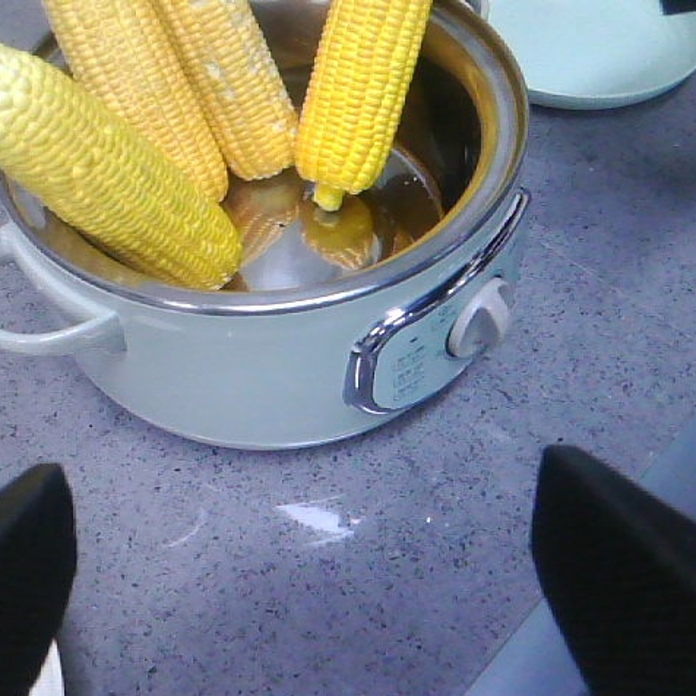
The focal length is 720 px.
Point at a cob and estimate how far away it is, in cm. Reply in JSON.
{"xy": [217, 35], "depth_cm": 35.6}
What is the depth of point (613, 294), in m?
0.425
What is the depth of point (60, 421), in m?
0.387
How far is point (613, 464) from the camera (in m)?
0.365
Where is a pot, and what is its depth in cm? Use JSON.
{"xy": [307, 361], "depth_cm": 28.6}
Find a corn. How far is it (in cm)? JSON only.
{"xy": [53, 138], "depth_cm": 25.7}
